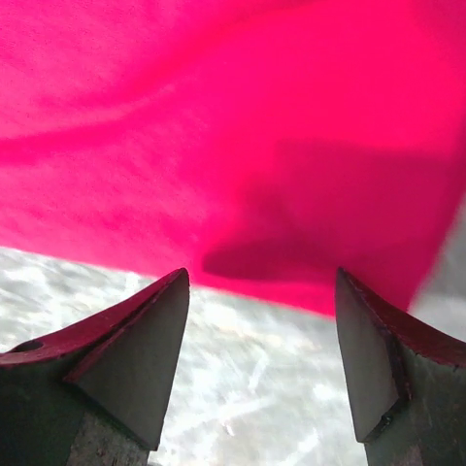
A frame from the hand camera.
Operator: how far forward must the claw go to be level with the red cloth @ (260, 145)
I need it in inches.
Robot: 0.9 inches.
